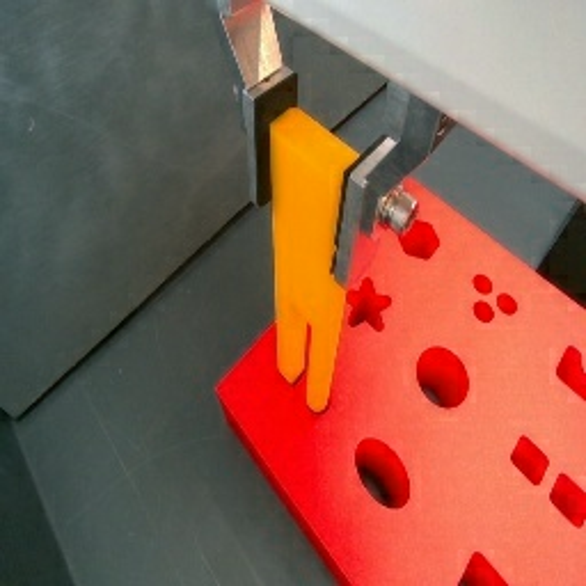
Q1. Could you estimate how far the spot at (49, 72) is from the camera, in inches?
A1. 11.2 in

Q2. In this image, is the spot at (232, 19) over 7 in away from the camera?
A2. no

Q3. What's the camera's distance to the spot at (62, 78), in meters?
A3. 0.291 m

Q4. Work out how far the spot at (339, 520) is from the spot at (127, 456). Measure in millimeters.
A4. 169 mm

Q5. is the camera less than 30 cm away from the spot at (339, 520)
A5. yes

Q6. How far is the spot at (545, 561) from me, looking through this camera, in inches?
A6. 7.7 in

